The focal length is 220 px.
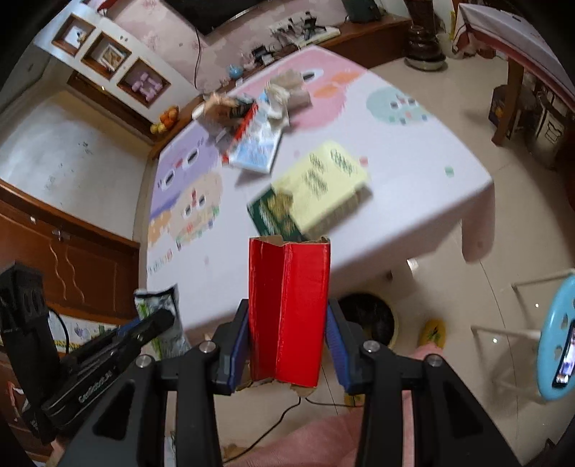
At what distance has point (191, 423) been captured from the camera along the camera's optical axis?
4.1 centimetres

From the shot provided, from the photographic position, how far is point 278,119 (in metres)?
0.337

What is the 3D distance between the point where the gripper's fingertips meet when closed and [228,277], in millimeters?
212

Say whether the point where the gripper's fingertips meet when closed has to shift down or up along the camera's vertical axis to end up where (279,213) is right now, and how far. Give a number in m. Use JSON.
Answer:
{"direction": "up", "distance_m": 0.078}

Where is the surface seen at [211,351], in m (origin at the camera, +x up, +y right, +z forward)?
(-0.041, -0.030, 0.075)

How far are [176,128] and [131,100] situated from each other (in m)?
0.575

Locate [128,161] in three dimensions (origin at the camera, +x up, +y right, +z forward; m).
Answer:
(1.134, -2.116, 2.173)

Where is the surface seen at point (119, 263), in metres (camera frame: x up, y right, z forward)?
(-0.174, -1.724, 1.759)

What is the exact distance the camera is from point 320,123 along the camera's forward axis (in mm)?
329

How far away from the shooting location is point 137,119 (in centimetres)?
229.5

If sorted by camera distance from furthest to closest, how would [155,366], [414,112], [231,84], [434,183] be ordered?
[231,84], [414,112], [434,183], [155,366]

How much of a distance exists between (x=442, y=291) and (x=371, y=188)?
692mm

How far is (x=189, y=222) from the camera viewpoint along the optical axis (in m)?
0.414

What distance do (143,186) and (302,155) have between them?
274.2 centimetres

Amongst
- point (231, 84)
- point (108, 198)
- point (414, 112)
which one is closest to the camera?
point (414, 112)

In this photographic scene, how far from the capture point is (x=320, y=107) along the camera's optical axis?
342mm

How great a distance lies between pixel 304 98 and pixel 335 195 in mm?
246

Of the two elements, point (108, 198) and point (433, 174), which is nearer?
point (433, 174)

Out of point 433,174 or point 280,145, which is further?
point 280,145

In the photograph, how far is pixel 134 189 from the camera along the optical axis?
85.47 inches

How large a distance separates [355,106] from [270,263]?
0.339 metres

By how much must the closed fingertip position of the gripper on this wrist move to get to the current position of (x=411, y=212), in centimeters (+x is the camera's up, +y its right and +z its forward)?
(7.6, 13.9, 9.2)

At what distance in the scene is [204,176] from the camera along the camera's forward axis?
44.0 cm

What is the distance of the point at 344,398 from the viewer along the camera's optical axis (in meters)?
0.719

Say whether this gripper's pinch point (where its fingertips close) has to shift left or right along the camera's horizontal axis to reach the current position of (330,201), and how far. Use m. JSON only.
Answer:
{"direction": "right", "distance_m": 0.046}

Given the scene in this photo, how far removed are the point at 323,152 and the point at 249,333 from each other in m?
0.240

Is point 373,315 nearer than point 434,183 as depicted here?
No
